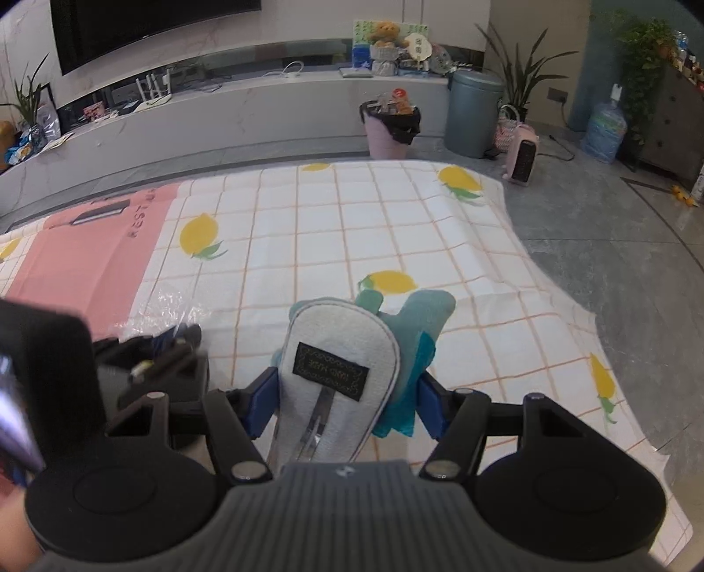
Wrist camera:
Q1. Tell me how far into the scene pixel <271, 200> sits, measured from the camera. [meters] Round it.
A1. About 0.36 m

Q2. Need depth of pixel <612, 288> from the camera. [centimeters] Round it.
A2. About 82 cm

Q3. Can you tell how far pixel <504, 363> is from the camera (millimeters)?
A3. About 224 mm

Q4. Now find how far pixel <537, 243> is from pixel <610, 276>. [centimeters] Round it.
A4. About 30 cm

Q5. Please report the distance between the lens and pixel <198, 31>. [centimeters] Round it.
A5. About 110 cm

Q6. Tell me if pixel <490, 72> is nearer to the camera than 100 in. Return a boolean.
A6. True

